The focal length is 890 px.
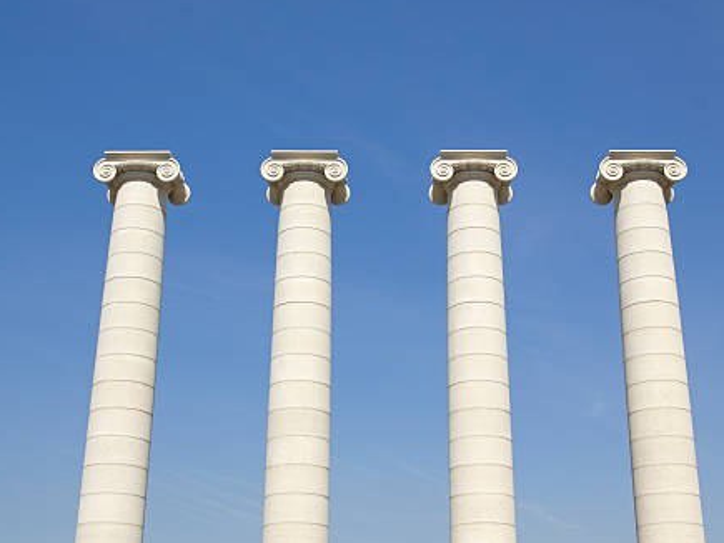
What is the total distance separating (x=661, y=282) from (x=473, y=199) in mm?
13428

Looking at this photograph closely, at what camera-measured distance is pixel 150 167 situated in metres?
61.3

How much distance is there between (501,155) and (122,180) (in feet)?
85.8

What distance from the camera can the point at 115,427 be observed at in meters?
54.3

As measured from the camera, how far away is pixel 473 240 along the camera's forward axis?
58.5 metres

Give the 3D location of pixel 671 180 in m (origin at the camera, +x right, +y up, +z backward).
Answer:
(21.32, 6.25, -60.57)

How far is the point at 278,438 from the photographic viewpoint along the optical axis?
54.1 meters

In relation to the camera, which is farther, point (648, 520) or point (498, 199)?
point (498, 199)

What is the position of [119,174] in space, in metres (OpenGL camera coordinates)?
(-16.66, 6.68, -61.79)

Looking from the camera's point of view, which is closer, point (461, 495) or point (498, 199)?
point (461, 495)

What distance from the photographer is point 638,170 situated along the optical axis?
60.4 metres

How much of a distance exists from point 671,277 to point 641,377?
7.32 m

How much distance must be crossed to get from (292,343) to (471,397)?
38.3 ft

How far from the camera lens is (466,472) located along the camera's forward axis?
53.0 m

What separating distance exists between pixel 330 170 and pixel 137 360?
58.5 ft

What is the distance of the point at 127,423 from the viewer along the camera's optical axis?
179 ft

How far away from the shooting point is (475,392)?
54482mm

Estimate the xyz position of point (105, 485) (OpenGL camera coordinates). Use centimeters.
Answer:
(-1510, -1261, -5302)

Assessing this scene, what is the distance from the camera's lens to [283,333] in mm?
56491

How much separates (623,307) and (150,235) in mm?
31684
